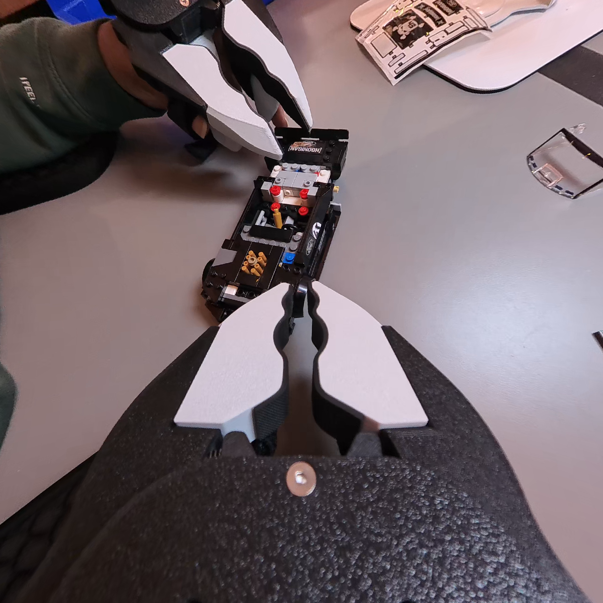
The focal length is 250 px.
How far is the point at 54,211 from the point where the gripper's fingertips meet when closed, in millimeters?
314

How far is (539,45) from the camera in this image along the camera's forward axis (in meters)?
0.231

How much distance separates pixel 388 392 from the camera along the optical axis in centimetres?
7.1

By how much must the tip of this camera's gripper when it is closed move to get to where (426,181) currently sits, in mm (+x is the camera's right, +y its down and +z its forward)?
(101, -88, 59)

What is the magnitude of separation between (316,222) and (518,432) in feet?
0.545

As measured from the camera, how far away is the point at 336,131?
19.7cm

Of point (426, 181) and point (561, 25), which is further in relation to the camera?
point (561, 25)

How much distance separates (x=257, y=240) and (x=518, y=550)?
6.94 inches

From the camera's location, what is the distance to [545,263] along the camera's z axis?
16.2cm

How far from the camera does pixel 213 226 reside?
0.745 feet

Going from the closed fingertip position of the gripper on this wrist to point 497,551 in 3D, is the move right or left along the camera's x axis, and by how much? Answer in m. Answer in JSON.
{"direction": "right", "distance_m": 0.032}

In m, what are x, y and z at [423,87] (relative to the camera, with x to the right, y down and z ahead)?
(0.118, -0.206, 0.244)

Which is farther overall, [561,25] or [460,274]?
[561,25]

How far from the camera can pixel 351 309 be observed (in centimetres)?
10.5

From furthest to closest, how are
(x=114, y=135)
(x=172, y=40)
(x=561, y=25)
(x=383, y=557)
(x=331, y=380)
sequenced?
(x=114, y=135) → (x=561, y=25) → (x=172, y=40) → (x=331, y=380) → (x=383, y=557)

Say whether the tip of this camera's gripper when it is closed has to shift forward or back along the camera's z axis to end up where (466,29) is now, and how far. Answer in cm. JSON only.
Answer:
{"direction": "forward", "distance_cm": 9.3}

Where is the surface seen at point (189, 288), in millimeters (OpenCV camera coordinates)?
(-91, -10, 206)

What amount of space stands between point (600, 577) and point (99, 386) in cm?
29.6

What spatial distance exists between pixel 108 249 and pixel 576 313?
36.1cm

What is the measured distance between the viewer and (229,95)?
0.566 feet

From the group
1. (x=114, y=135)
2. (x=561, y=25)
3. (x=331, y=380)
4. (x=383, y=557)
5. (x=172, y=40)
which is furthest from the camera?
(x=114, y=135)

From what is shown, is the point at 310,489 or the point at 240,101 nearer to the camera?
the point at 310,489

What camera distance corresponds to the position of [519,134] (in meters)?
0.204

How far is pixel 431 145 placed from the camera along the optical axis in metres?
0.216

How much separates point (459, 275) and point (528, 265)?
0.137ft

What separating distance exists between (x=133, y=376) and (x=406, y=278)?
0.209 metres

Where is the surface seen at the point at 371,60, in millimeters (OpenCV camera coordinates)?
(76, -261, 274)
